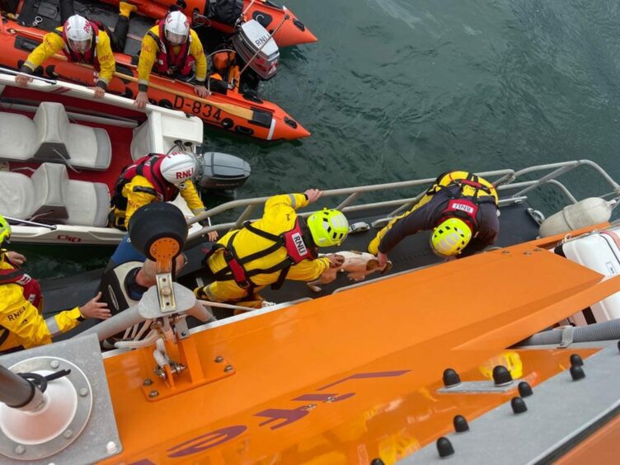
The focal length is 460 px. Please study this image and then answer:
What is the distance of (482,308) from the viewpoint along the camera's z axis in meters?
2.73

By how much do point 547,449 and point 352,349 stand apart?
117 centimetres

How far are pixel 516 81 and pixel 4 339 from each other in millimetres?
9829

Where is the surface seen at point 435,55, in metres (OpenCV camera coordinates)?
(2.51, -3.53, 9.26)

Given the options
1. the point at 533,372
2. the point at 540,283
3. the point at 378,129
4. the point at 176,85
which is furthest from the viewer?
the point at 378,129

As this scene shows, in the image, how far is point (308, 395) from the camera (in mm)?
1810

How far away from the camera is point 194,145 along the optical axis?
18.1 feet

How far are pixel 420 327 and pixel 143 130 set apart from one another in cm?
444

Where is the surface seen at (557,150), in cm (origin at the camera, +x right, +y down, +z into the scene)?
(485, -161, 908)

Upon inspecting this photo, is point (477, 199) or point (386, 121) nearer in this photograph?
point (477, 199)

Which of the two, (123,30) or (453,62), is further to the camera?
(453,62)

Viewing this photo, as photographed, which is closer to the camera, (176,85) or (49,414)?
(49,414)

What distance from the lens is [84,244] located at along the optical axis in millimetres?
4852

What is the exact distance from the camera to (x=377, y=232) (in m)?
5.29

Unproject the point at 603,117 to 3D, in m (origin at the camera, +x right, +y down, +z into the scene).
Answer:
(6.17, -2.42, 9.76)

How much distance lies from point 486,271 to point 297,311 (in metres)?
1.57

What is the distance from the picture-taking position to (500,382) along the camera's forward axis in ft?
5.05

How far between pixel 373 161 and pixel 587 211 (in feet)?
11.1

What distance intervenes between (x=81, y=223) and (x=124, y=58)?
8.27ft

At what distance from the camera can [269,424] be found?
1634 mm

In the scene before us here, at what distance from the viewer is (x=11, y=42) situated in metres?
5.60

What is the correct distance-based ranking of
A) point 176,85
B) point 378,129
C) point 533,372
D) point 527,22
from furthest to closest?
1. point 527,22
2. point 378,129
3. point 176,85
4. point 533,372

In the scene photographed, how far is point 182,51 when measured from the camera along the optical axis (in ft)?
19.2
